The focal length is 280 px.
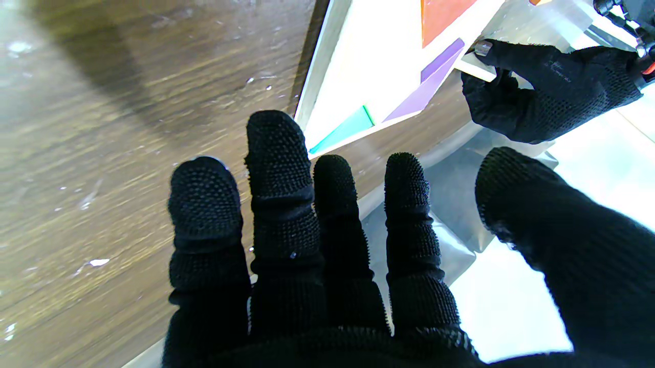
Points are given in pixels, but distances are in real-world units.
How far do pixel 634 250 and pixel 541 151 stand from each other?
85.6 centimetres

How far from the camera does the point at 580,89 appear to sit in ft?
0.704

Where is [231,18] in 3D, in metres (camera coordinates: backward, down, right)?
(-0.094, -0.055, -0.035)

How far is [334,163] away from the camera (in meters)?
0.115

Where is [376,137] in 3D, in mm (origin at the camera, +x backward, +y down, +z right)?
(-290, -46, 44)

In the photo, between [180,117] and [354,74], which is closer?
[180,117]

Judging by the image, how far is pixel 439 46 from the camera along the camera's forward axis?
198 mm

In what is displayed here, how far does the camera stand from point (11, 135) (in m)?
0.078

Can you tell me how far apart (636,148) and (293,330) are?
1.159 metres

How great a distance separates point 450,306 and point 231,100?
122 millimetres

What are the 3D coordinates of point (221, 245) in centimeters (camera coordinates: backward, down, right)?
(-7.5, 1.7, -3.0)

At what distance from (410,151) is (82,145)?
422mm

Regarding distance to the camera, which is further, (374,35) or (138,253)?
(138,253)

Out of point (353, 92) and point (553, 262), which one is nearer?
point (553, 262)

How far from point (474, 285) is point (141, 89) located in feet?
1.951

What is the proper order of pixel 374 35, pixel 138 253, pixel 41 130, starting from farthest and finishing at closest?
pixel 138 253, pixel 374 35, pixel 41 130

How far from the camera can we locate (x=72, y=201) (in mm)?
109

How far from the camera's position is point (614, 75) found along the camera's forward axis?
20.7 cm

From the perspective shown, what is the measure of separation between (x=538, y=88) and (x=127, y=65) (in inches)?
10.92

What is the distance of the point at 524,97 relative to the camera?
260mm

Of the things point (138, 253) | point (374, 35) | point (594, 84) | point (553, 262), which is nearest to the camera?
point (553, 262)

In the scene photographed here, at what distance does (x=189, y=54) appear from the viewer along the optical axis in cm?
9.4

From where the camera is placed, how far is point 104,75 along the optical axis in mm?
82
